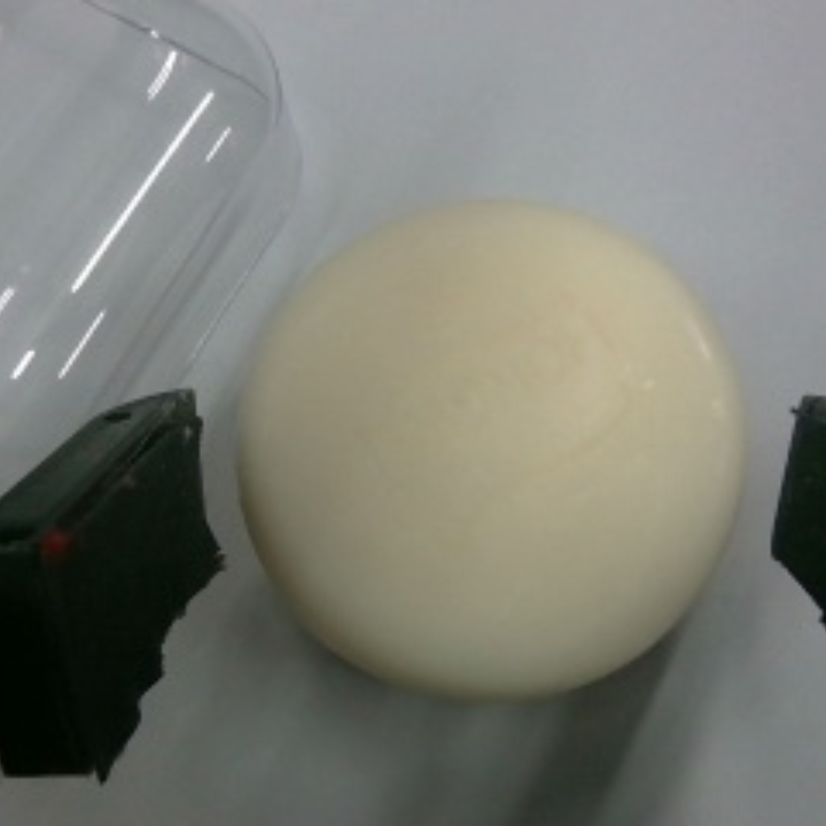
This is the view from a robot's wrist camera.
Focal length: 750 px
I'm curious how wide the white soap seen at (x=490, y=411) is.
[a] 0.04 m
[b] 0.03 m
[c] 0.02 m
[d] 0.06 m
[d] 0.06 m
